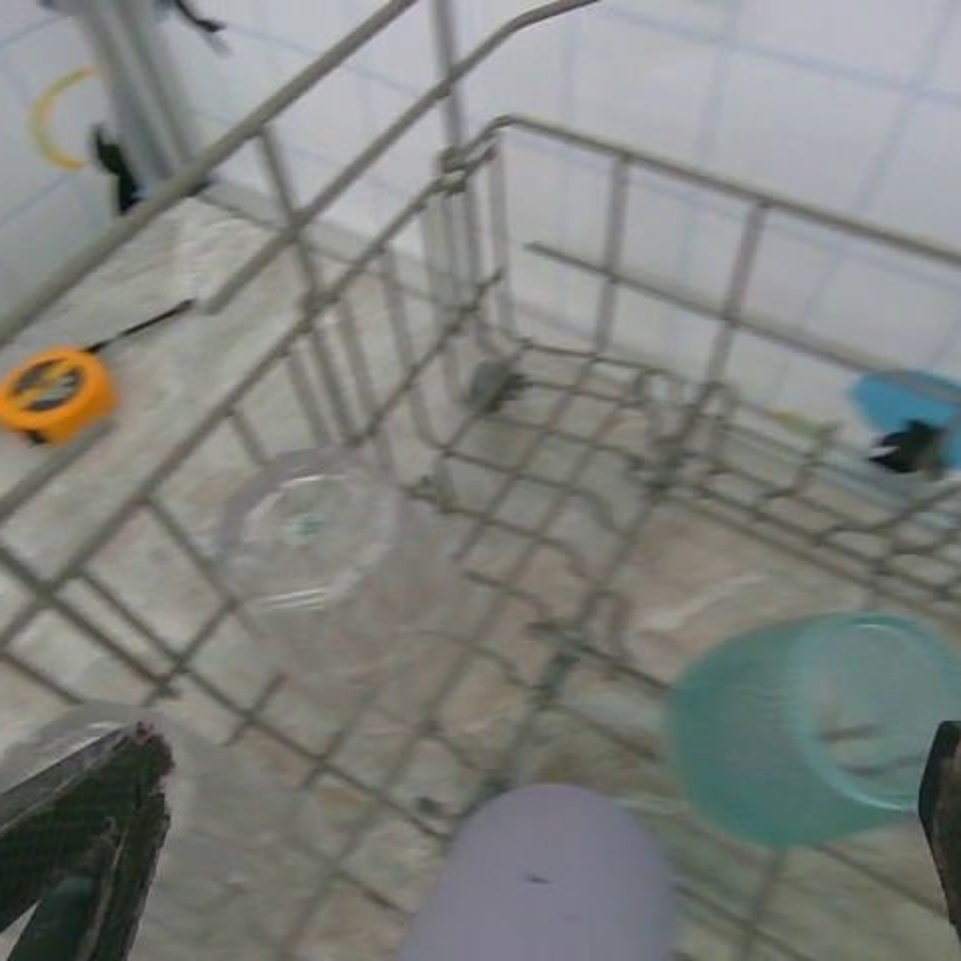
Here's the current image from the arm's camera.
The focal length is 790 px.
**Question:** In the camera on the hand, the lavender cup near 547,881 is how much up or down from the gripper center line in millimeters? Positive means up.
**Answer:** -115

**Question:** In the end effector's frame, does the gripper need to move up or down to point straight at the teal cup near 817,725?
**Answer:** down

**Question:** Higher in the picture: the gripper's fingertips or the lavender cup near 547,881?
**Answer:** the gripper's fingertips

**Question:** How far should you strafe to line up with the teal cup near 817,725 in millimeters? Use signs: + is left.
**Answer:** -77

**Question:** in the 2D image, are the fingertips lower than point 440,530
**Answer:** yes

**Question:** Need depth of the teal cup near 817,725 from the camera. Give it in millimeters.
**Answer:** 212

